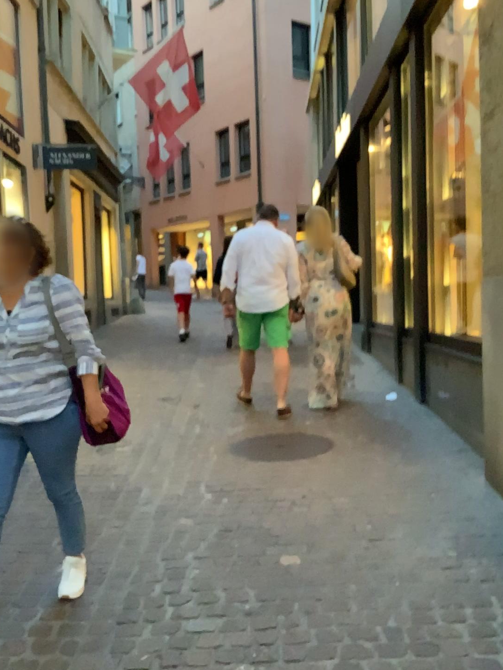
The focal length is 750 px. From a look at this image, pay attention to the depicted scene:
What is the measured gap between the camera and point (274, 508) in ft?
13.0

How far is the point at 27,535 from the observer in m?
3.62

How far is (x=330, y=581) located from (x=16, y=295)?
5.58 feet

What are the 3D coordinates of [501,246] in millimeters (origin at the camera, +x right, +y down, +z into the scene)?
(1176, -416, 3558)

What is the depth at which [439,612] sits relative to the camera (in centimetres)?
275

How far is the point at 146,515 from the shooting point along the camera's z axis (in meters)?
3.92

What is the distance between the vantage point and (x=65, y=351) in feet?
9.28

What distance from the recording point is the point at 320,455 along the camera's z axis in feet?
16.2

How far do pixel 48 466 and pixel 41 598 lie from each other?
54cm

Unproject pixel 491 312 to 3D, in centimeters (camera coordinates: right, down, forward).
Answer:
(116, -11, 367)

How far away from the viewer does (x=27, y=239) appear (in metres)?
2.79

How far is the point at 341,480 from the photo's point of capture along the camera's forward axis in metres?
4.40

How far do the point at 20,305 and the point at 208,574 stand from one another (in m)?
1.37

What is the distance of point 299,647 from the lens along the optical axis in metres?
2.55

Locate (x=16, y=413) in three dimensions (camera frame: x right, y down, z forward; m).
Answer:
(-0.90, 0.30, 2.82)
